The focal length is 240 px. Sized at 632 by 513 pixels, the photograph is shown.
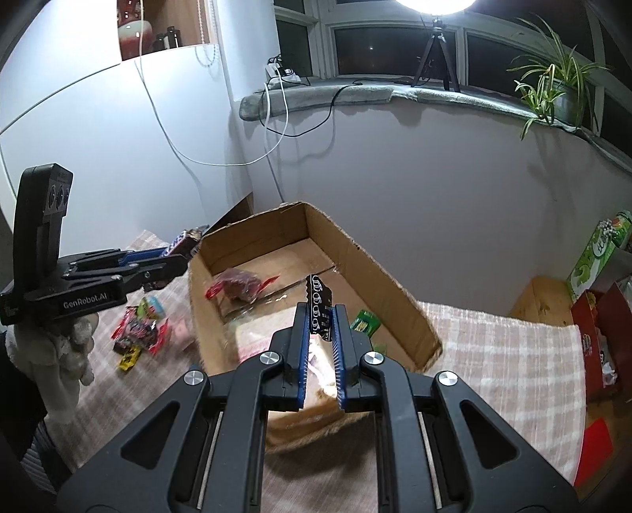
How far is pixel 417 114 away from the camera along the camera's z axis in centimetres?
44.1

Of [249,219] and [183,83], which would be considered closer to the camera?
[249,219]

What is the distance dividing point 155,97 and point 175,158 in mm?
170

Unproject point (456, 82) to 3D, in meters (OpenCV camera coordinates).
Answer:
(0.307, -0.370, 0.380)

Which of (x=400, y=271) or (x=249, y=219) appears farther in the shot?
(x=400, y=271)

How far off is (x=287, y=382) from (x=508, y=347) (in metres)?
0.255

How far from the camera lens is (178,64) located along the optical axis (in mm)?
390

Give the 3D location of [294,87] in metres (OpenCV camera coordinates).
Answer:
(-0.066, -0.459, 0.577)

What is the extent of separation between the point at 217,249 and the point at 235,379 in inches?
10.62

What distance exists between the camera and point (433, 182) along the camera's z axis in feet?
1.719

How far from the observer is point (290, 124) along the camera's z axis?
58.3 cm

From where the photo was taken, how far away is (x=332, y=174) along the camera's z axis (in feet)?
2.078

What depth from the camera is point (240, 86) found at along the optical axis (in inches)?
23.28

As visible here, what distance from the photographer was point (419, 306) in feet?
0.594

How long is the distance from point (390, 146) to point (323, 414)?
54.3cm

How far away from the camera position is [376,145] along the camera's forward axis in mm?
531

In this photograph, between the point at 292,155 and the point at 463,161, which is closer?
the point at 463,161

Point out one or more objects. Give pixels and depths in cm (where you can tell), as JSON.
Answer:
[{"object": "small dark wrapper", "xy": [318, 306]}, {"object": "checked cloth", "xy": [494, 355], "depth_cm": 18.6}]
